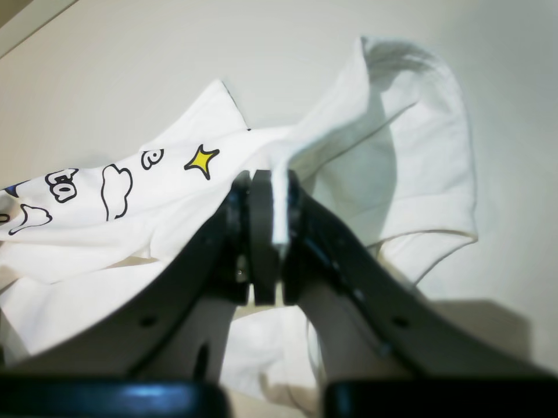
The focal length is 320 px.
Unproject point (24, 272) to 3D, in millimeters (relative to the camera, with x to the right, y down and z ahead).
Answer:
(-246, 62, 318)

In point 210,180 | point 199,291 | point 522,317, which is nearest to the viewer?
point 199,291

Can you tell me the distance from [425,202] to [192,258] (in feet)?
0.476

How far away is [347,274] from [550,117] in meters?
0.178

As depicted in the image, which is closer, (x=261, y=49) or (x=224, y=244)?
(x=224, y=244)

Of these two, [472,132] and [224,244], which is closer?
[224,244]

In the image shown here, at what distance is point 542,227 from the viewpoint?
161 millimetres

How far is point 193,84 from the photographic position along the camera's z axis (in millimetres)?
284

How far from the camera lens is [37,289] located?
313 millimetres

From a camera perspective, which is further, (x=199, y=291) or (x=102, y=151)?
(x=102, y=151)

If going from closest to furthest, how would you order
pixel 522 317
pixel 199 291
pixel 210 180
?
pixel 199 291 → pixel 522 317 → pixel 210 180

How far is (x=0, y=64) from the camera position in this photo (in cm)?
46.4

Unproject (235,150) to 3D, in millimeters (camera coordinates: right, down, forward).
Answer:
(-31, -43, 236)

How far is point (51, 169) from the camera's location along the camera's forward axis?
0.354 m

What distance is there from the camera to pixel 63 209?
30.0 centimetres

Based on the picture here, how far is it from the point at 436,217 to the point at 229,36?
0.225 metres

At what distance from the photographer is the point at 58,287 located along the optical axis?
298 mm

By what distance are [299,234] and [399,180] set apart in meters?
0.111

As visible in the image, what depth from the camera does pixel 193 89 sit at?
0.929ft

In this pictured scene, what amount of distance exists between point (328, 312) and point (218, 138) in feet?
0.656

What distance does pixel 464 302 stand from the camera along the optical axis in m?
0.169

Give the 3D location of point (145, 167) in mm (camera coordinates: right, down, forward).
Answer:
(-109, -34, 267)

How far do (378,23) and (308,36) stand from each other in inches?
2.03
